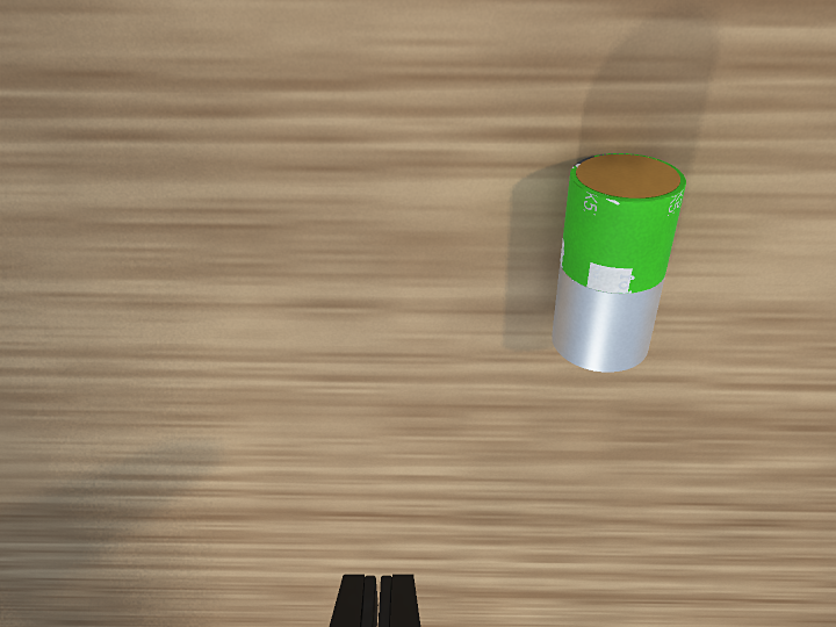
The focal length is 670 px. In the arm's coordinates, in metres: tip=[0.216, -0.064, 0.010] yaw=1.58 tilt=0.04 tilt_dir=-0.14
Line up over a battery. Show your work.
Battery: pixel (614, 258)
Where the gripper would land: (395, 333)
Error right in the picture ≈ 0.053 m
Error up in the picture ≈ 0.042 m
Picture right, in the arm's axes = (cos(yaw), sin(yaw)) = (cos(1.58), sin(1.58)) = (-0.009, 1.000)
Picture up, in the arm's axes = (-sin(yaw), cos(yaw)) = (-1.000, -0.009)
Move = error right × picture right + error up × picture up = 0.053 × (-0.009, 1.000) + 0.042 × (-1.000, -0.009) = (-0.042, 0.053) m
New position = tip + move = (0.216, -0.064) + (-0.042, 0.053) = (0.174, -0.011) m
Length of the move = √((-0.042)² + 0.053²) = 0.068 m
Lined up to begin with (within 0.02 m)? 0.068 ≥ 0.02, so no
